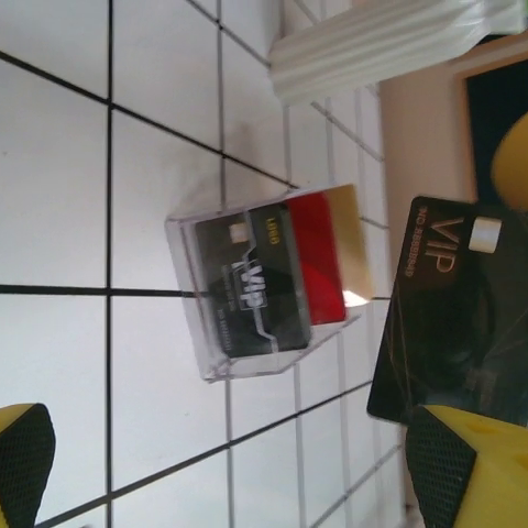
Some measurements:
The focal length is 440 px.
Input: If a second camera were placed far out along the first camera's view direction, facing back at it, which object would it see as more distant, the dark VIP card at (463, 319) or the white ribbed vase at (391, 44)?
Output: the dark VIP card
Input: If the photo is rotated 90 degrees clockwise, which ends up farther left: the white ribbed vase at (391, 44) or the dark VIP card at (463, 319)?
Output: the dark VIP card
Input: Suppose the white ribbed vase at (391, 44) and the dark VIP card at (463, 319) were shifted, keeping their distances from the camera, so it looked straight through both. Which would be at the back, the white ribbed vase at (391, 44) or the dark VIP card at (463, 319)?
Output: the white ribbed vase
